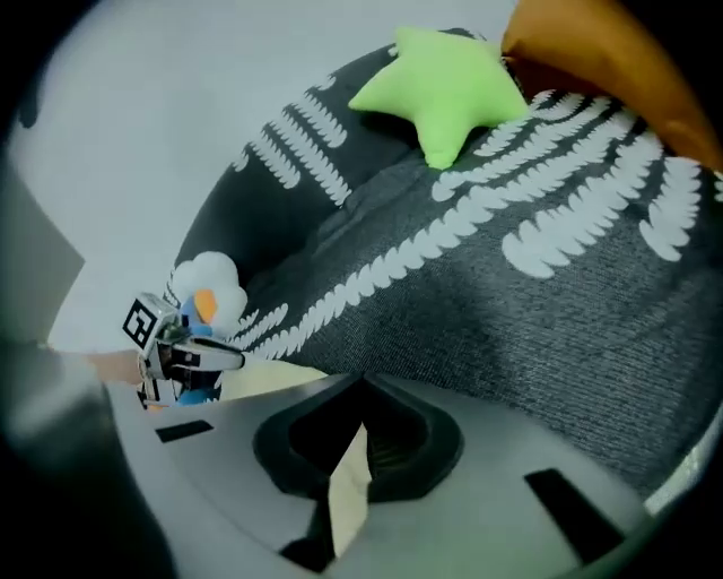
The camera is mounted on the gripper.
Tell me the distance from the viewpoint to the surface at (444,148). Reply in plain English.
Along the camera's viewing axis, the surface at (444,148) is 0.215 m out.
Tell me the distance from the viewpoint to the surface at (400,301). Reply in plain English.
Along the camera's viewing axis, the surface at (400,301) is 0.143 m out.
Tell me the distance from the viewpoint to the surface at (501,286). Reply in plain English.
Along the camera's viewing axis, the surface at (501,286) is 0.098 m out.
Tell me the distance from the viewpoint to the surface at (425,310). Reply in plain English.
Along the camera's viewing axis, the surface at (425,310) is 0.126 m out.
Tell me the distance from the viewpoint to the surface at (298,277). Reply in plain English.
Along the camera's viewing axis, the surface at (298,277) is 0.333 m out.
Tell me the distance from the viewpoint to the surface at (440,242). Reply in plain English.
Along the camera's viewing axis, the surface at (440,242) is 0.146 m out.
